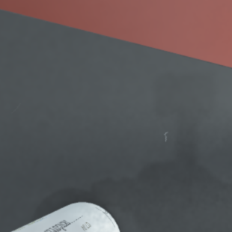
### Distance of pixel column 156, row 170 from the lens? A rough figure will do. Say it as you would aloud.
Twenty-four centimetres.

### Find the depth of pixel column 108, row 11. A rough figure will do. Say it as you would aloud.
One hundred ten centimetres.

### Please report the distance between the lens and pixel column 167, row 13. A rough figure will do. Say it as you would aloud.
One hundred three centimetres.

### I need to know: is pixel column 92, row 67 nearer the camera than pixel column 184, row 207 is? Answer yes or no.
No.

